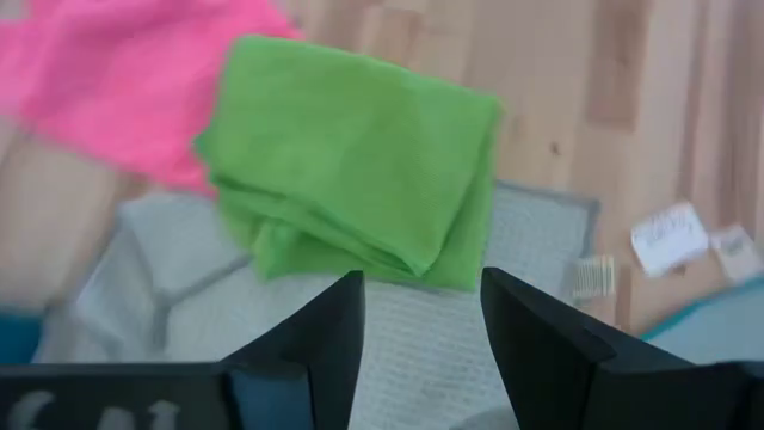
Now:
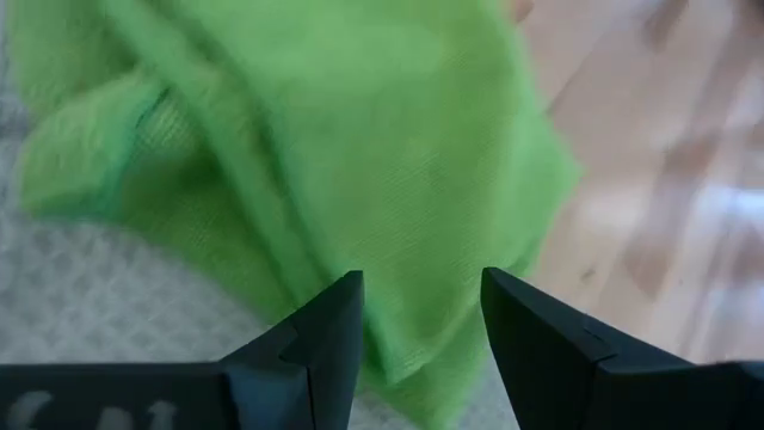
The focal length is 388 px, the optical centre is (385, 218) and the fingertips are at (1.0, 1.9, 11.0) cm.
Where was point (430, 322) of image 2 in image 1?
[429, 237]
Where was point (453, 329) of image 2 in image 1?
[443, 233]
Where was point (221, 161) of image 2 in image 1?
[310, 233]
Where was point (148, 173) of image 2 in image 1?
[286, 250]
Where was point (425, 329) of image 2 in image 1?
[428, 242]
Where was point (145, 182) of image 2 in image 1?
[290, 252]
